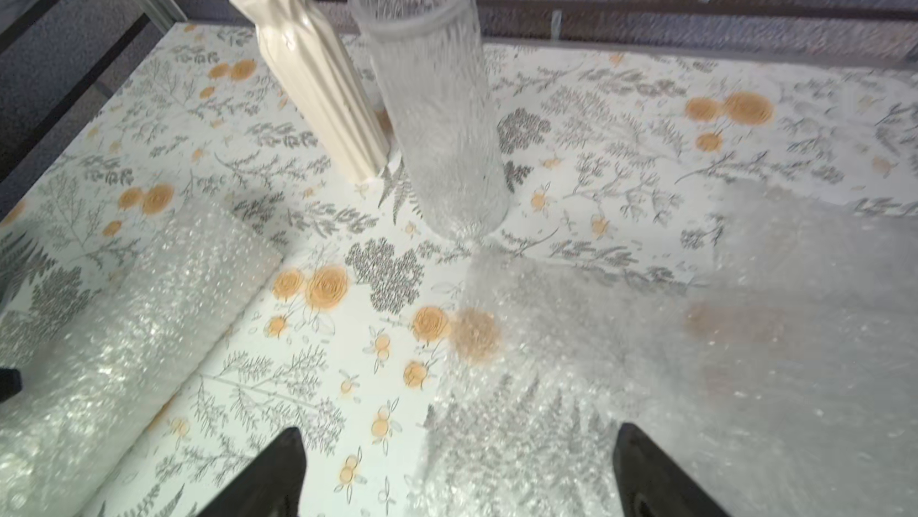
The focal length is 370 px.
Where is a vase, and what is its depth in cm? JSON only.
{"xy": [301, 48], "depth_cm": 28.0}
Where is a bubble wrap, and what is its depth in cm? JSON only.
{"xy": [14, 476], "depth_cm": 24.1}
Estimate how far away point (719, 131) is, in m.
0.354
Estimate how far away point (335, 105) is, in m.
0.323
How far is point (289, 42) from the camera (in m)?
0.278
